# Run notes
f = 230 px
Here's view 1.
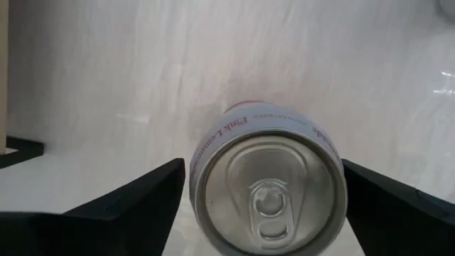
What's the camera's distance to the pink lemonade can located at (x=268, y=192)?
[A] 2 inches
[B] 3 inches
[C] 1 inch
[B] 3 inches

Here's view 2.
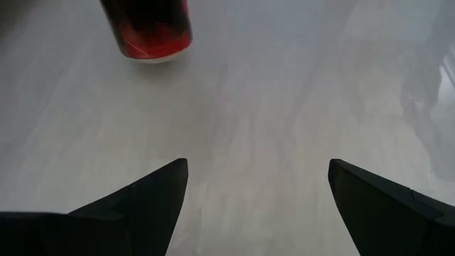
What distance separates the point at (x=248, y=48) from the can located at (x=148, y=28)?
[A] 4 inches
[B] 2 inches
[A] 4 inches

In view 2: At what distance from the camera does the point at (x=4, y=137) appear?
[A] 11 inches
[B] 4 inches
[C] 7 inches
[C] 7 inches

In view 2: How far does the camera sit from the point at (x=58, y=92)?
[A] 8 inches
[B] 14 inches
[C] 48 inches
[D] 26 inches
[A] 8 inches

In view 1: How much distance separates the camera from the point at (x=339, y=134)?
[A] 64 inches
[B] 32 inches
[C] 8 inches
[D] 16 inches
[C] 8 inches

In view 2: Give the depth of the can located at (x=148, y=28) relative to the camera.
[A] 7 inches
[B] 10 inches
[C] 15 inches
[A] 7 inches

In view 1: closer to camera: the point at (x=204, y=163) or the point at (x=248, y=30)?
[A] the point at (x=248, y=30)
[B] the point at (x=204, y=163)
[B] the point at (x=204, y=163)

